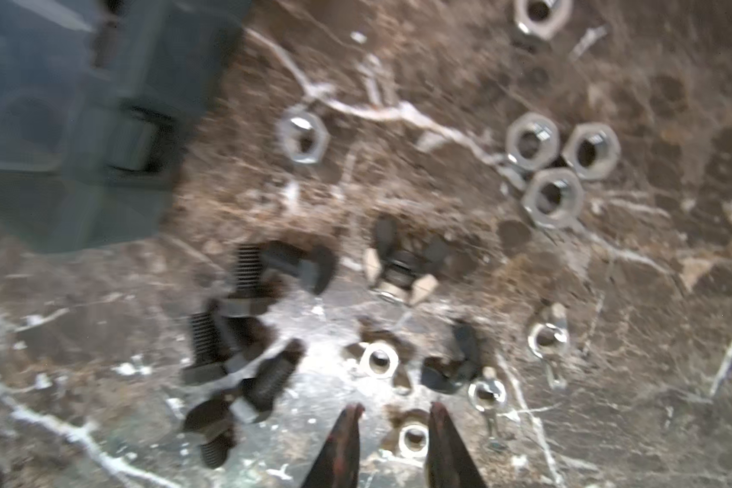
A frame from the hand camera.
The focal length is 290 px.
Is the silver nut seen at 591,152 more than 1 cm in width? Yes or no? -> Yes
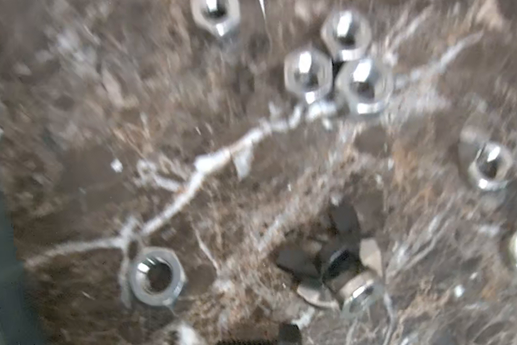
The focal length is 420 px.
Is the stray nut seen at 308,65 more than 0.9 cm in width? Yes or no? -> Yes
